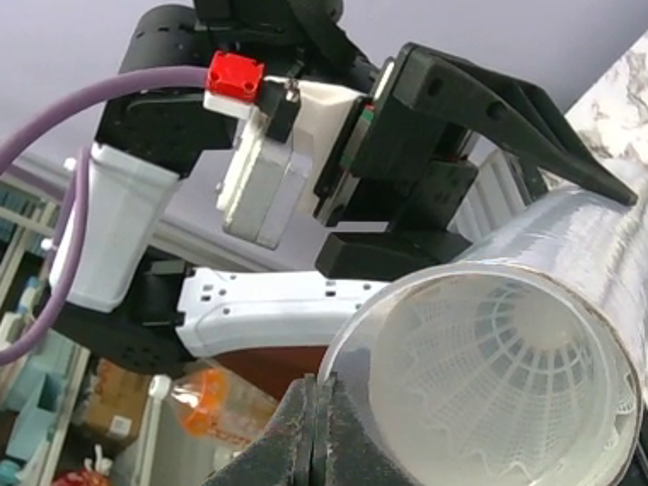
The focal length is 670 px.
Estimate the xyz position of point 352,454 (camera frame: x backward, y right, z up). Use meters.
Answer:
(-0.095, 0.004, -0.031)

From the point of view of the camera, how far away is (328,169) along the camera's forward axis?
306mm

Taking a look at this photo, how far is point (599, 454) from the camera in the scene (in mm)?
161

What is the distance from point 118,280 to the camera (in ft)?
1.65

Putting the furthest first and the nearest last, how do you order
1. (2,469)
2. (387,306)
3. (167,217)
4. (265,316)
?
(2,469) → (167,217) → (265,316) → (387,306)

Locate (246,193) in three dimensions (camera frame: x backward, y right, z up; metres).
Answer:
(-0.256, -0.029, 0.018)

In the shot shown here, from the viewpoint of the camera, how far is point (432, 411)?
0.17m

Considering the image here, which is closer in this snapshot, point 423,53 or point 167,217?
point 423,53

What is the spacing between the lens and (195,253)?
0.82 m

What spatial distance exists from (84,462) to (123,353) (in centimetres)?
187.3

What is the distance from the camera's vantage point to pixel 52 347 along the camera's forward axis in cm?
236.3

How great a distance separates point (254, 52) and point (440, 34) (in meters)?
0.39

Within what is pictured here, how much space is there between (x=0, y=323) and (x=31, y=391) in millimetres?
313

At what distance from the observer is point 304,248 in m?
0.85

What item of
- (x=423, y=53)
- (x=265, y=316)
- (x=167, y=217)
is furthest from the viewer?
(x=167, y=217)

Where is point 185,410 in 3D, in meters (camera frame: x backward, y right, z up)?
(-0.896, -0.188, -0.226)

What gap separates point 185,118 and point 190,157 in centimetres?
3.4

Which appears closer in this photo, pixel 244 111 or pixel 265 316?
pixel 244 111

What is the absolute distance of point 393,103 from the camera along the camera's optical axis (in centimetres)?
28.6

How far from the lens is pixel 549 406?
0.17 meters

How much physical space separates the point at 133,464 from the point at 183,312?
6.085 feet

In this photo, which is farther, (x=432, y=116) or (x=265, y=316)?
(x=265, y=316)

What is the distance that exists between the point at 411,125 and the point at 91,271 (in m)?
0.29
